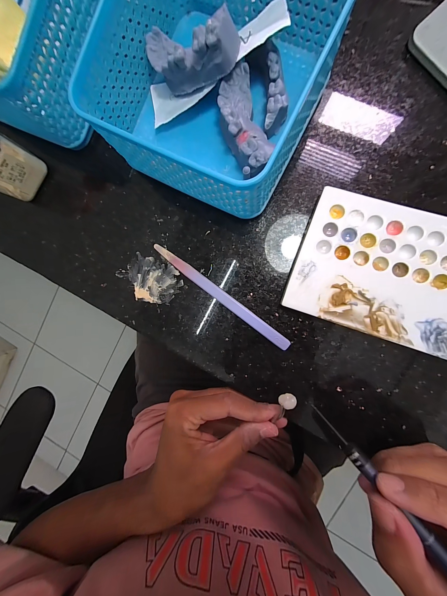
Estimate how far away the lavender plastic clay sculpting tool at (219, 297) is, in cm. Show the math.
Opposite edges: (153, 244), (288, 347)
True span parallel to the image plane: about 14.4 cm
Span in pixels = sqrt((288 - 153)^2 + (347 - 244)^2) = 170 px
Focal length: about 210 px
Distance from the camera = focal length * true span / span in pixels = 210 * 14.4 / 170 = 17.8 cm
